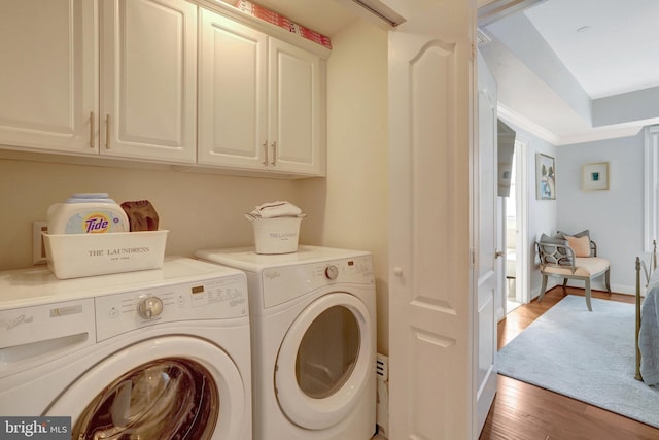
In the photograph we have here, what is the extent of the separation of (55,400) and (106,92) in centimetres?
107

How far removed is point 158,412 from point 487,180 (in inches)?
71.0

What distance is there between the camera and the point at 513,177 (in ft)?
12.6

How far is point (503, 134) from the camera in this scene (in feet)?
8.30

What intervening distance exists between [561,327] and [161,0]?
4.02 metres

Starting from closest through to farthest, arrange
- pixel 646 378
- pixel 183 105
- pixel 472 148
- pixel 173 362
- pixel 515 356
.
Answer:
pixel 173 362, pixel 472 148, pixel 183 105, pixel 646 378, pixel 515 356

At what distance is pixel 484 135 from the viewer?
5.36 feet

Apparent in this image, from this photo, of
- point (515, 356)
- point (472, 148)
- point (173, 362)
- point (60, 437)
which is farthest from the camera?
point (515, 356)

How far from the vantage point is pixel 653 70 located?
314cm

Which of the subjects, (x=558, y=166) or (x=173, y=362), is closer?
(x=173, y=362)

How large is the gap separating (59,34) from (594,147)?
5.87m

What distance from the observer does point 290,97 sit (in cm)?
180

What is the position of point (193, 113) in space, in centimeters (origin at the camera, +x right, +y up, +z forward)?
(-64, 50, 145)

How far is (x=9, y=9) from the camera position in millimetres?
1020

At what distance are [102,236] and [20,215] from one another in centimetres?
56

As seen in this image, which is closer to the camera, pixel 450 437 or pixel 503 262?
pixel 450 437

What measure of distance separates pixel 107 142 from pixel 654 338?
10.7 ft

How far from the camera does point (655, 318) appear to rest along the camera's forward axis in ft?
6.53

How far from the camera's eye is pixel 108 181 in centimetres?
149

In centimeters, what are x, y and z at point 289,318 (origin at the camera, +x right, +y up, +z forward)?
(-16, -40, 124)

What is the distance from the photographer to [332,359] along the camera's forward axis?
1.58m

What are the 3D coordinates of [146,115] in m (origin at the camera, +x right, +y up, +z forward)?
(-0.78, 0.44, 1.31)

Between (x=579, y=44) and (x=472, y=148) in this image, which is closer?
(x=472, y=148)
